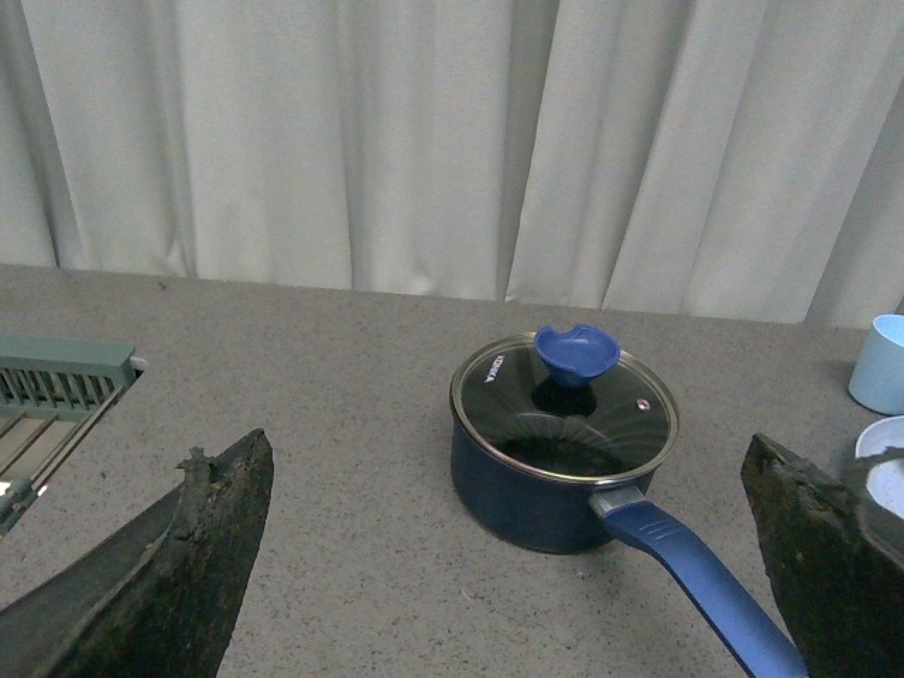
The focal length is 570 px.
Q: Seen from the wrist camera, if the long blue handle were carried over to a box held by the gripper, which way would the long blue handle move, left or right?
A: left
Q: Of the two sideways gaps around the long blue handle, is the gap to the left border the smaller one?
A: no
